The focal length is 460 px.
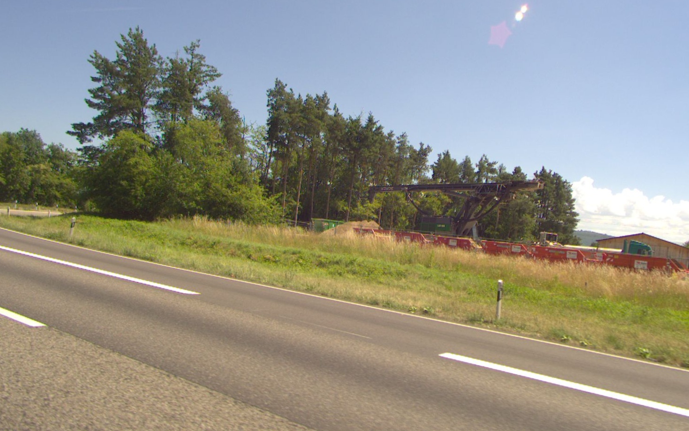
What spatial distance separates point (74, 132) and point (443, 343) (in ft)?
160

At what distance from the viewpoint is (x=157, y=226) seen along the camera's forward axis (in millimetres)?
35257

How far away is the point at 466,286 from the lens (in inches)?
669

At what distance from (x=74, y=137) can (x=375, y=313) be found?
45613 mm

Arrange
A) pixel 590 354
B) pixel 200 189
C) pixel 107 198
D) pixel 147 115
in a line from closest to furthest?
pixel 590 354
pixel 200 189
pixel 107 198
pixel 147 115

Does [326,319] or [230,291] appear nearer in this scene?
[326,319]

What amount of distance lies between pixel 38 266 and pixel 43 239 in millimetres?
12193

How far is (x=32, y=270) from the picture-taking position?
1134cm

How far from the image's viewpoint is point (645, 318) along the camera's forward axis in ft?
43.4

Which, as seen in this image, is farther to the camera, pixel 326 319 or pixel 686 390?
pixel 326 319

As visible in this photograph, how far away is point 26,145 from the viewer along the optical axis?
80194 mm

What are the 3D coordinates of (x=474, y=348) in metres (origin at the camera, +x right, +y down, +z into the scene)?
(2.27, 2.23, 7.79)

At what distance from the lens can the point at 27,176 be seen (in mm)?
73649

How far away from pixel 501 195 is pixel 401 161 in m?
38.2

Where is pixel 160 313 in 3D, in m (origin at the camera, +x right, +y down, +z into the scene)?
(-3.00, 1.56, 7.72)

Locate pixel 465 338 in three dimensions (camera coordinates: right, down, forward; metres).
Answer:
(2.35, 2.29, 8.66)

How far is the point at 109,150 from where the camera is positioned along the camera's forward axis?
43579mm

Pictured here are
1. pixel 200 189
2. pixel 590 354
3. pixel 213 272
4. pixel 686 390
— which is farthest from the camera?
pixel 200 189

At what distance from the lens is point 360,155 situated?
215 feet

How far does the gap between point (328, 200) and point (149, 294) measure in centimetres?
5677

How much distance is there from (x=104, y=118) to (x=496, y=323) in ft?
176

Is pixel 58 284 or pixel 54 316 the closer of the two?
pixel 54 316

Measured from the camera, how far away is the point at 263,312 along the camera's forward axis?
9.14 meters
